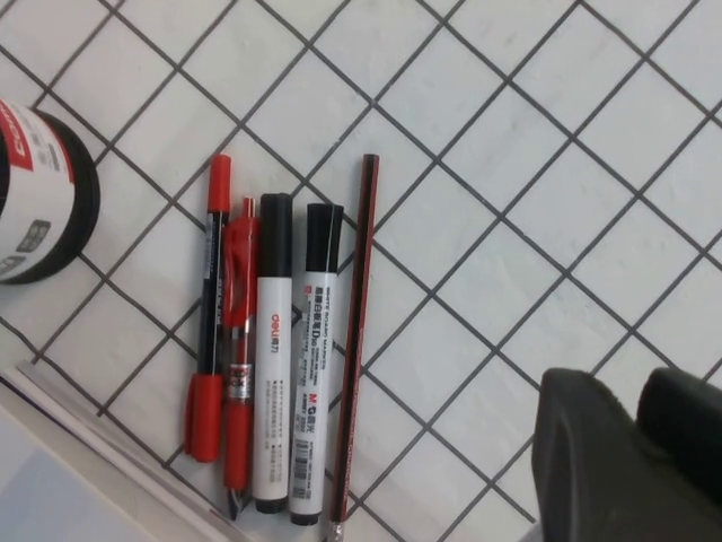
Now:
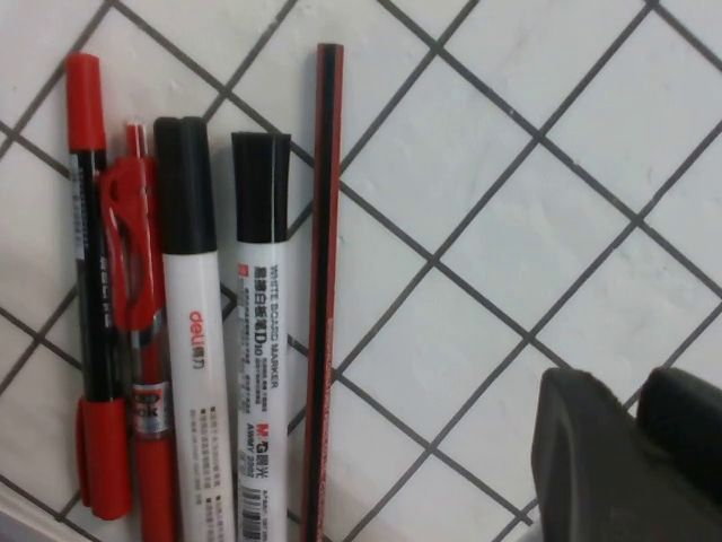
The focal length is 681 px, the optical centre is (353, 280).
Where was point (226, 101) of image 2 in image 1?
[305, 186]
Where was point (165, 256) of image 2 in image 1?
[259, 279]
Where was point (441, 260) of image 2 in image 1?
[437, 294]
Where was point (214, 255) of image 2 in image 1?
[290, 280]
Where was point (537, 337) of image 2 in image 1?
[501, 350]
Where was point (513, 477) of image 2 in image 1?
[485, 452]
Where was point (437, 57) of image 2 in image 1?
[436, 165]
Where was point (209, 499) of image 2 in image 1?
[273, 446]
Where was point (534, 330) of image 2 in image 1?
[499, 345]
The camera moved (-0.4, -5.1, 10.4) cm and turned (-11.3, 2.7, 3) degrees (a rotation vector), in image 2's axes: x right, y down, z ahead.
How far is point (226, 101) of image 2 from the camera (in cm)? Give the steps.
Match in image 1: (305, 186)
Lens distortion: small
Without the rotation = (305, 186) rotated by (11.3, -2.7, -3) degrees = (261, 46)
Parallax in y = 46 − 101 = -55 px
Pixels from centre = 46 − 280 = -234 px
Depth = (focal length × move down − pixels from centre × move ahead) ÷ parallax = (681 × (-5.1) − (-234) × 10.4) ÷ (-55) = (-3473.1 − (-2433.6)) ÷ (-55) = -1039.5 ÷ (-55) = 18.9 cm
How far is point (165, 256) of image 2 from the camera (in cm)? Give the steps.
Match in image 1: (259, 279)
Lens distortion: small
Without the rotation = (259, 279) rotated by (11.3, -2.7, -3) degrees = (220, 148)
Parallax in y = 148 − 256 = -108 px
Pixels from centre = 148 − 280 = -132 px
Depth = (focal length × move down − pixels from centre × move ahead) ÷ parallax = (681 × (-5.1) − (-132) × 10.4) ÷ (-108) = (-3473.1 − (-1372.8)) ÷ (-108) = -2100.3 ÷ (-108) = 19.4 cm
